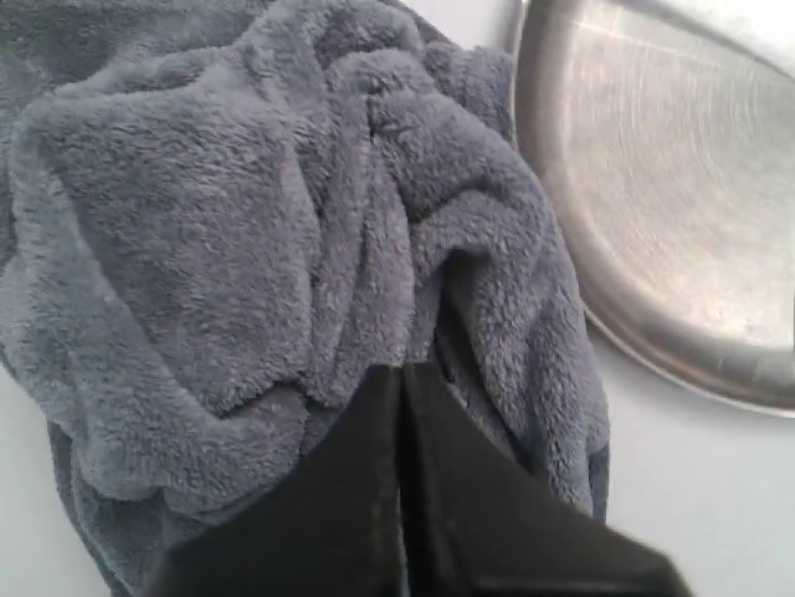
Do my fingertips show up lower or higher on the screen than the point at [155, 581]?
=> higher
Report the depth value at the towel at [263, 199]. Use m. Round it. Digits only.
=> 0.20
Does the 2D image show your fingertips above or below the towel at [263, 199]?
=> below
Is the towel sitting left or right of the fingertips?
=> left
